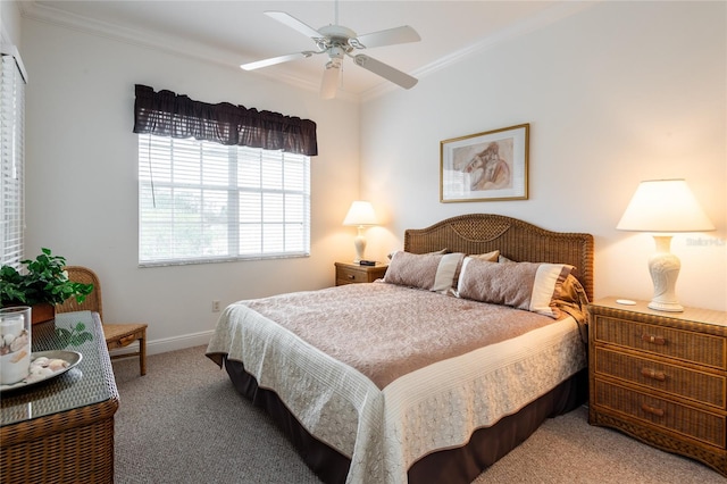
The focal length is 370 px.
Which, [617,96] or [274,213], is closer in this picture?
[617,96]

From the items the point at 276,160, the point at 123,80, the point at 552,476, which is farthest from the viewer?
the point at 276,160

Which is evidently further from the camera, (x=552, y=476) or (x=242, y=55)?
(x=242, y=55)

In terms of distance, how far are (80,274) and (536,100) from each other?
3.92m

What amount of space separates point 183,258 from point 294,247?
3.93 feet

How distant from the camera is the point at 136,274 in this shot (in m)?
3.29

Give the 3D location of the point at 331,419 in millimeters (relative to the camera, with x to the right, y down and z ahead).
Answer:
(-138, 759, 1581)

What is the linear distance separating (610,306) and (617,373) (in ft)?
1.27

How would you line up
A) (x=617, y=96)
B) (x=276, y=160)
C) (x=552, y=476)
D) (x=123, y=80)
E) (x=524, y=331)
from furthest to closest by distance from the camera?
1. (x=276, y=160)
2. (x=123, y=80)
3. (x=617, y=96)
4. (x=524, y=331)
5. (x=552, y=476)

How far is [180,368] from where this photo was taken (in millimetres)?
3068

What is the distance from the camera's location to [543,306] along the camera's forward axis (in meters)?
2.46

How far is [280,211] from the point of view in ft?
13.6

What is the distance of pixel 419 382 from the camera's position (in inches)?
59.9

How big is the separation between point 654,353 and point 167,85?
4167 millimetres

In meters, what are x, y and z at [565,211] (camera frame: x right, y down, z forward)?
(1.57, -0.23, 2.88)

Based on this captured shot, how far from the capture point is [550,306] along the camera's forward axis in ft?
8.17

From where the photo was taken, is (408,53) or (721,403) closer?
(721,403)

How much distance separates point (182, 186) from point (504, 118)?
3.01m

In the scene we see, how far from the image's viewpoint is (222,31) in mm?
3170

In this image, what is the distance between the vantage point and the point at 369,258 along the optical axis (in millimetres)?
4676

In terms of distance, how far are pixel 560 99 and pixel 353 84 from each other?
2.33 metres

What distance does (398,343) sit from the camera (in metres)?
1.82

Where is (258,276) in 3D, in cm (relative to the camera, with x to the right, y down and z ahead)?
(-113, 37, 400)
